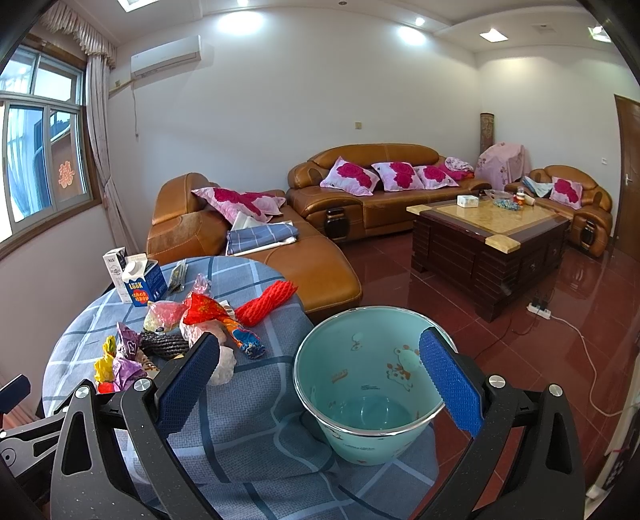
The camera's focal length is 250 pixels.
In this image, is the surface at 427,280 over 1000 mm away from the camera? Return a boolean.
True
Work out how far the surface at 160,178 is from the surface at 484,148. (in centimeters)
494.9 cm.
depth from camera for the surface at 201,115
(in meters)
2.091 m.
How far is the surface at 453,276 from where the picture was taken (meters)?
1.290 m.
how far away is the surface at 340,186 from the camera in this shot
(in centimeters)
218.1 cm.
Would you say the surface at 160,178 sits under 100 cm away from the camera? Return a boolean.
False
